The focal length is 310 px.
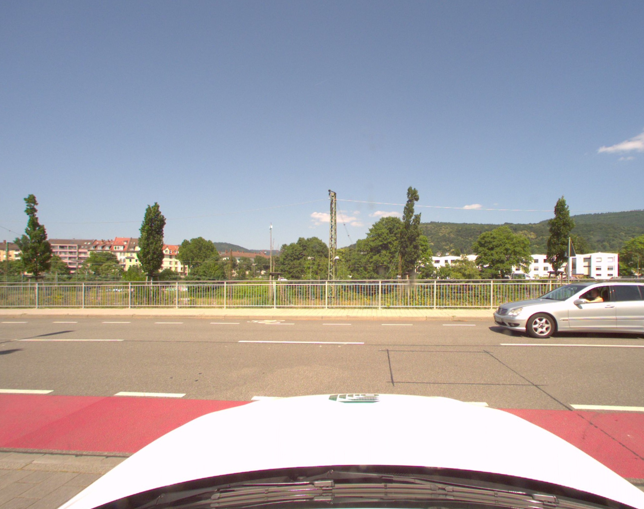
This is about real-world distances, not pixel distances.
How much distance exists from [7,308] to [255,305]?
13.4 m

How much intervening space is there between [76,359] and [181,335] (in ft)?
8.10

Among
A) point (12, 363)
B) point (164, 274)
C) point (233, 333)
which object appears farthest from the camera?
point (164, 274)

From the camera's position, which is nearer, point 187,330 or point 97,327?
point 187,330

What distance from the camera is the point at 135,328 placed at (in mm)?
10072

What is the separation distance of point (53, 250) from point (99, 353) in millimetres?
17350

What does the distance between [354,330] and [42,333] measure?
904 cm

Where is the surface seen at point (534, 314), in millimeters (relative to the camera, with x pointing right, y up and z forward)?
(5315, -1476, 7178)

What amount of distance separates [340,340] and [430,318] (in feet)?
17.4

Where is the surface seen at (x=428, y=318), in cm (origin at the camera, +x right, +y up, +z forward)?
(410, -242, 1128)

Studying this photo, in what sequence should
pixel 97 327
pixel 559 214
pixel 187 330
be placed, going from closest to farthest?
pixel 187 330 → pixel 97 327 → pixel 559 214

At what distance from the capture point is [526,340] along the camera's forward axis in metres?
6.74

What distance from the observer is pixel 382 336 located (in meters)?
7.65

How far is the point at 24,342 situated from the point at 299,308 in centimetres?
877

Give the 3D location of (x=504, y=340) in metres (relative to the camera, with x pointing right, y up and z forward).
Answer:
(4.32, -1.99, 6.82)

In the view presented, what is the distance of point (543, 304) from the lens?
735cm

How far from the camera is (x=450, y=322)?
1016 cm

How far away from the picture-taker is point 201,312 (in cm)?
1362

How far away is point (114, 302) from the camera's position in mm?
16360

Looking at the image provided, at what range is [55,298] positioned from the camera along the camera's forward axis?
19362mm

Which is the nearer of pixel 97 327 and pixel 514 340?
pixel 514 340

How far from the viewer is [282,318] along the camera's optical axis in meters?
12.2

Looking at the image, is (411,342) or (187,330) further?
(187,330)
